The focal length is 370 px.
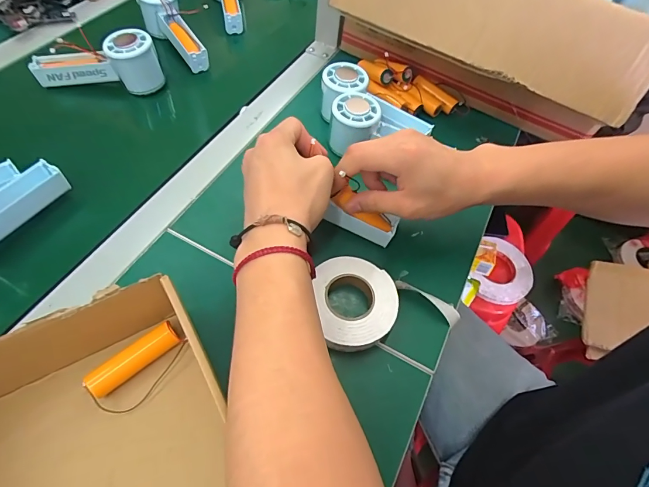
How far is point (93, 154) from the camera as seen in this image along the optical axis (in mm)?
666

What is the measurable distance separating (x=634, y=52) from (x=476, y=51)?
153 millimetres

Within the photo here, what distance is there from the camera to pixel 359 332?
1.083 feet

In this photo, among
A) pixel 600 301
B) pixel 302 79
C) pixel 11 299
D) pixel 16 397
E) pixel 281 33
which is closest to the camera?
pixel 16 397

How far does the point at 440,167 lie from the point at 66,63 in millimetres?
484

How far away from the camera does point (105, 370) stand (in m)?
0.294

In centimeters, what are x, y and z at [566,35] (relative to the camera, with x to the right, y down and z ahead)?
(25.8, -22.2, 40.0)

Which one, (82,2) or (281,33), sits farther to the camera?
(281,33)

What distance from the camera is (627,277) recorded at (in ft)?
2.312

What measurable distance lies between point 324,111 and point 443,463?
18.62 inches

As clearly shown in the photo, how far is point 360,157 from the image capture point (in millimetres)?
324

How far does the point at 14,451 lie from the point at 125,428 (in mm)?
78

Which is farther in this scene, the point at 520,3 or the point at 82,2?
the point at 82,2

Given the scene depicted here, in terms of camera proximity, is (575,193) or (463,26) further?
(463,26)

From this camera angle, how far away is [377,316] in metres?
0.338

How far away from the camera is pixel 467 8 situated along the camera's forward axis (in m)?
0.411

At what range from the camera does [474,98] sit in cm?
52.7

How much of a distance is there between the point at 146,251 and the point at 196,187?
102 millimetres

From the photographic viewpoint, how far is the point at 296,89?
21.24 inches

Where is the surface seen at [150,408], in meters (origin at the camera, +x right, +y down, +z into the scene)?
(-0.139, 0.131, 0.299)

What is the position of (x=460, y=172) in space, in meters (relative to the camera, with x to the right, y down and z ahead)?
(0.120, -0.063, 0.332)

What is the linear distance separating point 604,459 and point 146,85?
603mm

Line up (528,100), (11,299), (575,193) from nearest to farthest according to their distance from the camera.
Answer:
(575,193) → (11,299) → (528,100)
